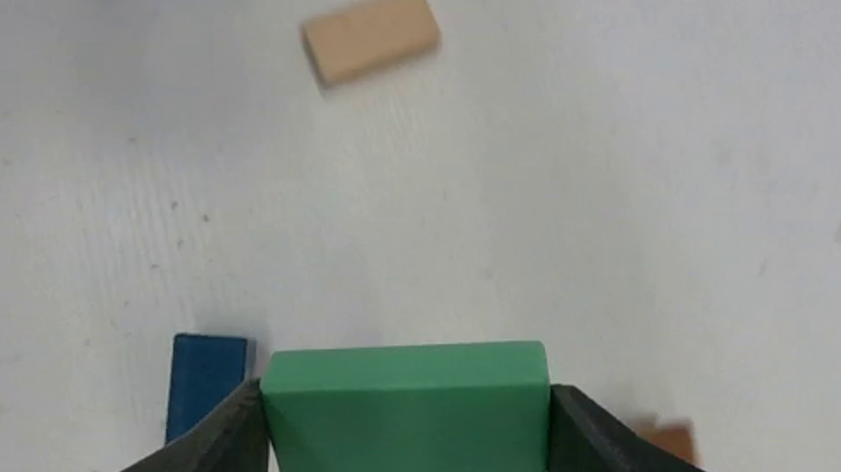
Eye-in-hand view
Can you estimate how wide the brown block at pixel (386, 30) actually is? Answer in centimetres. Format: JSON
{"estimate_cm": 3.0}
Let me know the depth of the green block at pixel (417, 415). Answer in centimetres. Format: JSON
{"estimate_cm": 13.2}
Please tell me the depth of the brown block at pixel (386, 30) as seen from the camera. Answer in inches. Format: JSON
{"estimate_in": 12.4}
